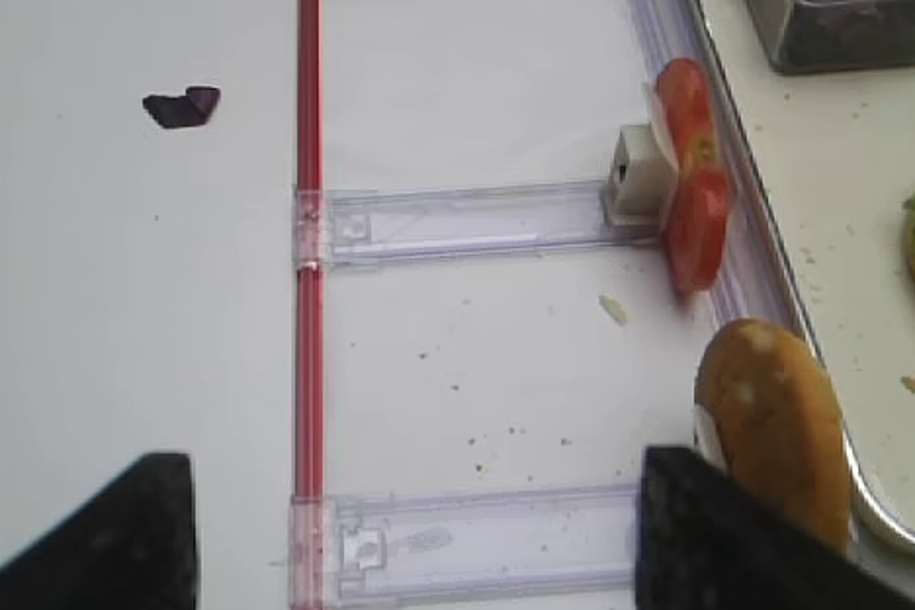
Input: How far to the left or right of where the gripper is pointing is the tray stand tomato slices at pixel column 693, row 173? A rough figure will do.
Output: 11 cm right
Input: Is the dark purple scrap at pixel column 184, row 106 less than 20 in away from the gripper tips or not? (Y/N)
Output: Y
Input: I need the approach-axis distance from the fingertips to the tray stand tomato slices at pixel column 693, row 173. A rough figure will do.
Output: 24 cm
